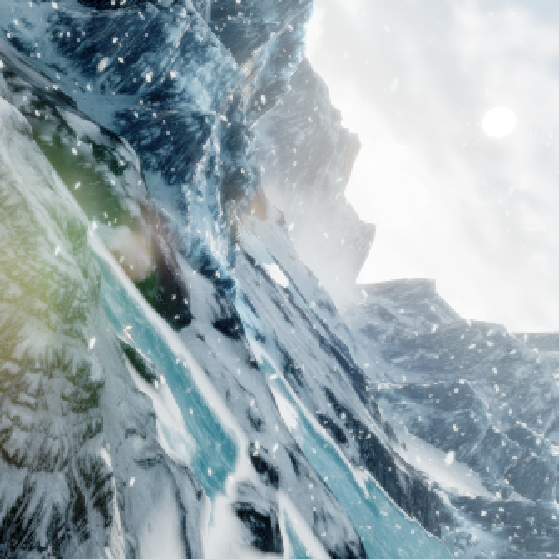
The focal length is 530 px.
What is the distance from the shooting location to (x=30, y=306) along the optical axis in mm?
3780

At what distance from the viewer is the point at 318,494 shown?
1175 centimetres

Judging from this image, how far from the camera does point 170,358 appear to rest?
10.1 metres

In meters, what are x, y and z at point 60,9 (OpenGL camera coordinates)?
(-6.70, 8.28, -14.83)

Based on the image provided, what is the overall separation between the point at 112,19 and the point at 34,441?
49.8 ft

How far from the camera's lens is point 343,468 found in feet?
61.2

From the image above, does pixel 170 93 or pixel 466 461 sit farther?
pixel 466 461

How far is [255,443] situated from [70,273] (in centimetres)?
752

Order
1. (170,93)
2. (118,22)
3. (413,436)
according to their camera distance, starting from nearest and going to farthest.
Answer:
(118,22) → (170,93) → (413,436)

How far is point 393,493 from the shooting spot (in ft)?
77.3

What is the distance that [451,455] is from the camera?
146 ft

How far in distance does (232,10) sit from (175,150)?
66.1 ft

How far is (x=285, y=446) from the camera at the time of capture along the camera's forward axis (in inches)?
466

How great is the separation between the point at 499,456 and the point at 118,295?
149ft

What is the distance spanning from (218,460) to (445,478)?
33.8m

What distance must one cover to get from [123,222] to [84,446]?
282 inches

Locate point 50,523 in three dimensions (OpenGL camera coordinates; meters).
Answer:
(-1.57, -1.64, -3.60)

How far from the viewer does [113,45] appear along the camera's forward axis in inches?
605

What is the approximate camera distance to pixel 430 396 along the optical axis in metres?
48.0

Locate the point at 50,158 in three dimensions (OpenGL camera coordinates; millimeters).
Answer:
(-4672, 2456, -10116)

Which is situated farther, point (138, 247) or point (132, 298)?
point (138, 247)

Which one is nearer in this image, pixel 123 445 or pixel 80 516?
pixel 80 516

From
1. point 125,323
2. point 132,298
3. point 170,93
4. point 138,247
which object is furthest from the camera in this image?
point 170,93
